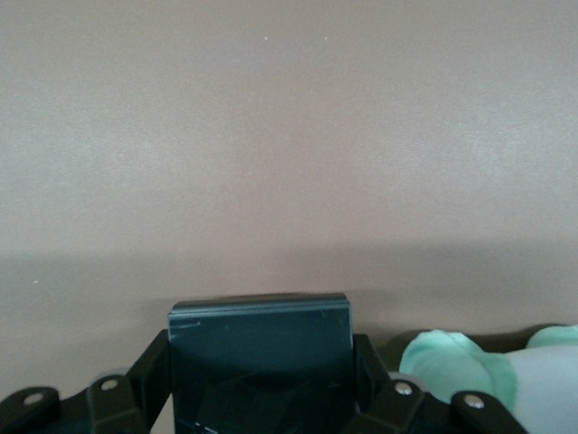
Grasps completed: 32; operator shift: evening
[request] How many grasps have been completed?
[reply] A total of 32 grasps have been completed.
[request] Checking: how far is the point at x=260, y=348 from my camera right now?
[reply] 14 cm
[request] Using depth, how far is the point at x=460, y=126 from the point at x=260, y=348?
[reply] 14 cm
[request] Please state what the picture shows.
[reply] The picture shows a dark, glossy, box-like object between the black parts of a gripper, with a soft mint green and white item beside it and a plain pale surface beyond.
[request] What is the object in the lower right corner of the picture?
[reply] It appears to be a soft, plush-like item in mint green and white.
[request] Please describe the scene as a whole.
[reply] A plain, pale beige-grey surface fills most of the view, with a soft shadow across its lower part. Along the bottom edge, black gripper parts with visible screws flank a dark, glossy, rectangular object. A soft mint green and white item is partly visible at the right.
